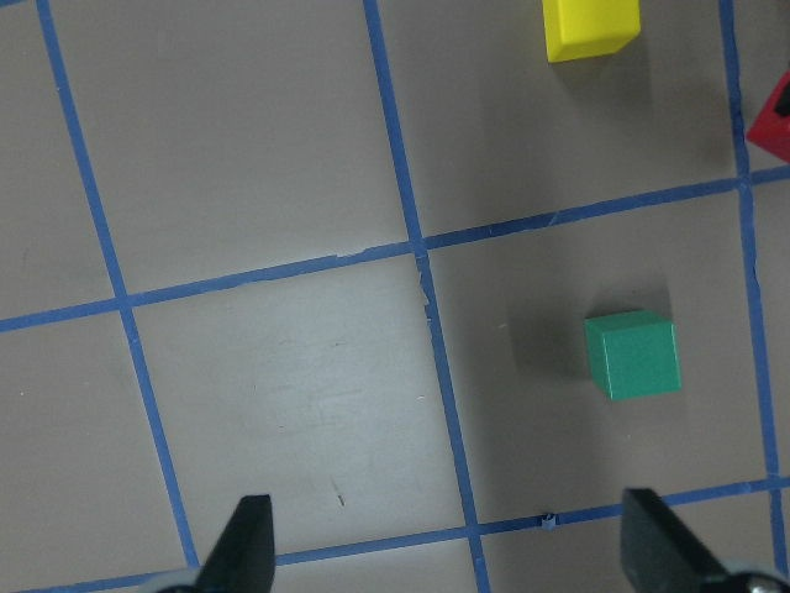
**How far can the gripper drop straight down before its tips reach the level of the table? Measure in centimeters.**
To bring its tips level with the table, the hand must descend 28.6 cm.

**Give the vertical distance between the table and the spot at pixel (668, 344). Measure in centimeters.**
Measured up from the table, the spot at pixel (668, 344) is at 4.9 cm.

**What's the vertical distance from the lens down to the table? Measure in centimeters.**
The lens's height over the table is 43.6 cm.

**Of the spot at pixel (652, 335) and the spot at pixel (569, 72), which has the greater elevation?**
The one that's higher is the spot at pixel (652, 335).

